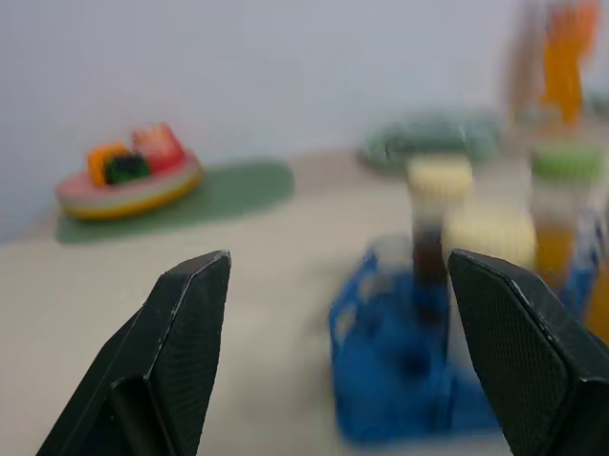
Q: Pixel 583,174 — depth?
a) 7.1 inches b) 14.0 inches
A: a
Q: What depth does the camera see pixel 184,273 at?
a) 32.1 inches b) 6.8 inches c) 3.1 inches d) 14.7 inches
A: c
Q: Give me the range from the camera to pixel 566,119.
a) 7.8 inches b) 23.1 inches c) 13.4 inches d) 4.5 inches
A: b
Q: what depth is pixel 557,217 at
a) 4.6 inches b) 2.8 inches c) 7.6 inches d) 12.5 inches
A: c
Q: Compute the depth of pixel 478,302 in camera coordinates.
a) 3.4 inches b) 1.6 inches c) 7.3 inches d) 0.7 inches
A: a
